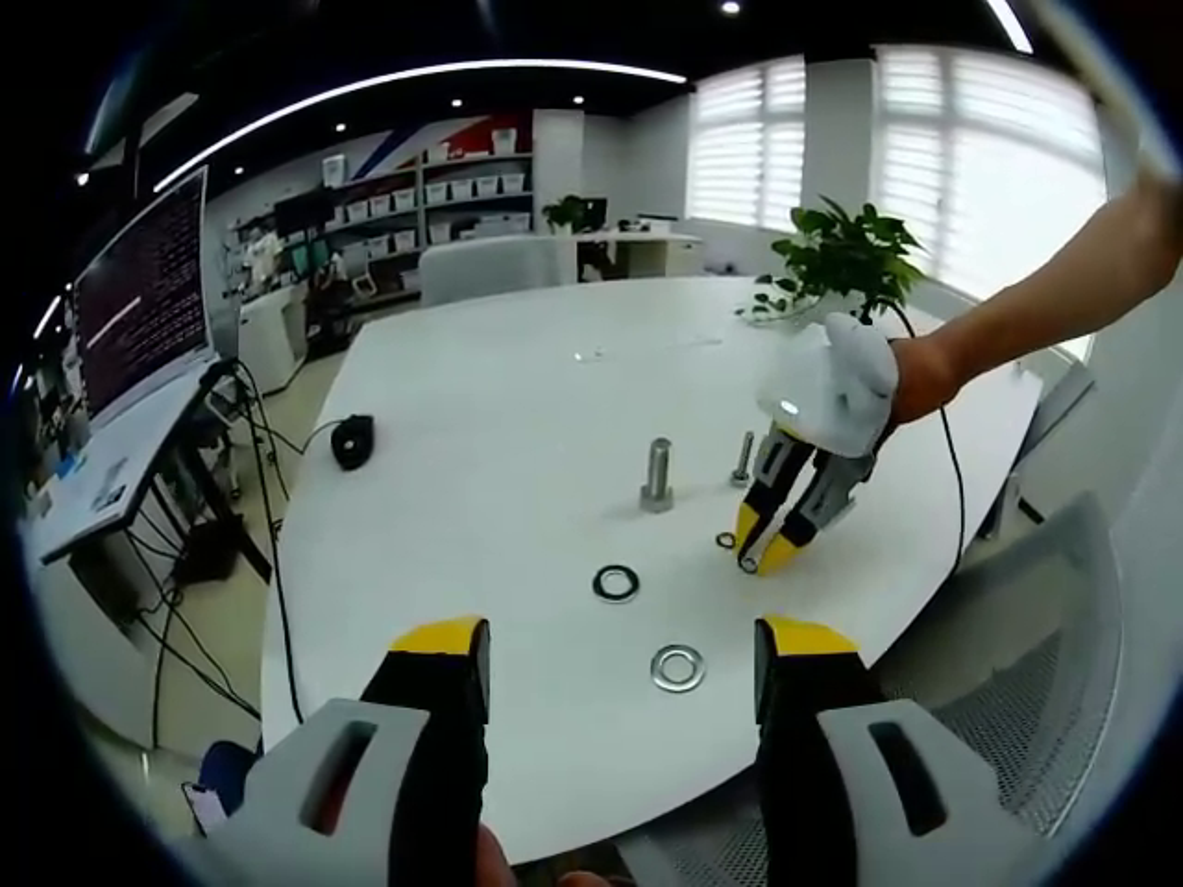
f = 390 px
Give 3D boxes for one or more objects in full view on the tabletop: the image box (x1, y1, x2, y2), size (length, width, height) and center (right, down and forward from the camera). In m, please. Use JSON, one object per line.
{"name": "silver metal bolt", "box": [640, 438, 673, 514], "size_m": [0.031, 0.016, 0.066], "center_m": [0.059, 0.032, 0.341]}

